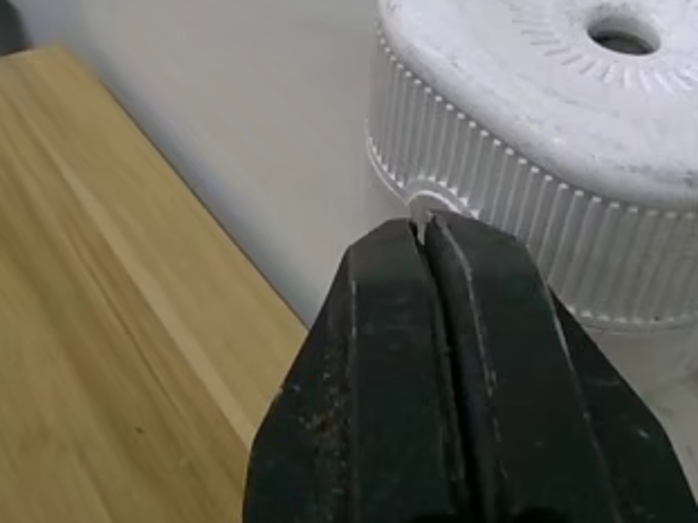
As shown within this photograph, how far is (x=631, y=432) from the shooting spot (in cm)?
6.8

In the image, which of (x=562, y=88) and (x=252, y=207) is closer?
(x=562, y=88)

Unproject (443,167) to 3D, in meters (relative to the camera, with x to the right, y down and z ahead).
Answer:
(0.011, -0.011, 0.105)

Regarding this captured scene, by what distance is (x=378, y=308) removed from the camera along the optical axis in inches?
3.01

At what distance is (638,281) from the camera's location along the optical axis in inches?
3.92

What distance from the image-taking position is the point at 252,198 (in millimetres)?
422

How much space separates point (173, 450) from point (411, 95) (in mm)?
285

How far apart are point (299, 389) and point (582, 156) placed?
1.64 inches

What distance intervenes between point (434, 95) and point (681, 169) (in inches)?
1.13

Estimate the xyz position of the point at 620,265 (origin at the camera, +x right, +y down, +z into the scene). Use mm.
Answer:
(30, 0, 98)

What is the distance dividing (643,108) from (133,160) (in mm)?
438

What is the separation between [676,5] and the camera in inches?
4.37

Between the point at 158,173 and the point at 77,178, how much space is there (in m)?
0.04

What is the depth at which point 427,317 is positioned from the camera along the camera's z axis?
0.08 metres

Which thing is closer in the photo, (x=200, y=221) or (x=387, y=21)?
(x=387, y=21)

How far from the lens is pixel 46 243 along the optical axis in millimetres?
447

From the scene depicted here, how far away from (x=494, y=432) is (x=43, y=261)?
40.7 centimetres

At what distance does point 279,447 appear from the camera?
6.7 cm

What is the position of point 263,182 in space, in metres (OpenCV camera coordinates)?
(-0.039, -0.037, 0.404)

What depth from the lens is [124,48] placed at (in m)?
0.51
